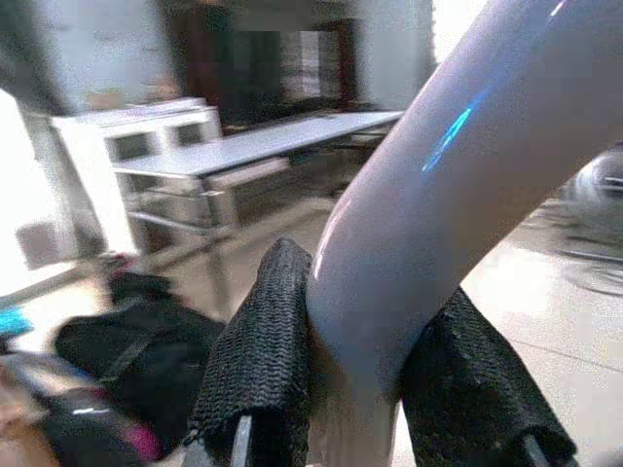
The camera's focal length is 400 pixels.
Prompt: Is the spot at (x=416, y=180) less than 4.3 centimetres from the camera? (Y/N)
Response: N

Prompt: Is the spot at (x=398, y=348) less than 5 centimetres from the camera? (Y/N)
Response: N

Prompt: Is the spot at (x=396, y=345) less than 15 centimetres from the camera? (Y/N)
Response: Y

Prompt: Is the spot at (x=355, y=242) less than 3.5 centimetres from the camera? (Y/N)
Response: N

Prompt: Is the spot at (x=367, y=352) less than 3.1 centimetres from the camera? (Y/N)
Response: N

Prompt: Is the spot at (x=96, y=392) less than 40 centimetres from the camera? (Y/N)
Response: N

